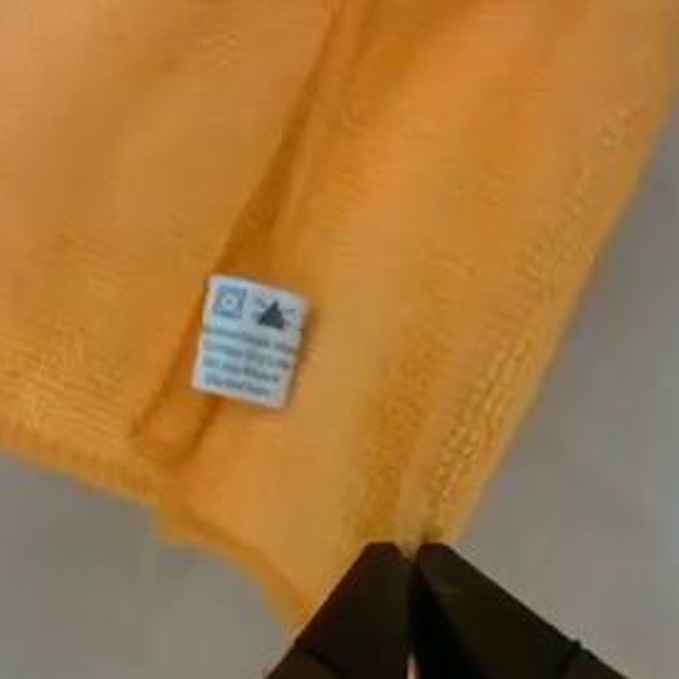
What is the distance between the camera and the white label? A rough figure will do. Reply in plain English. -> Around 14 centimeters.
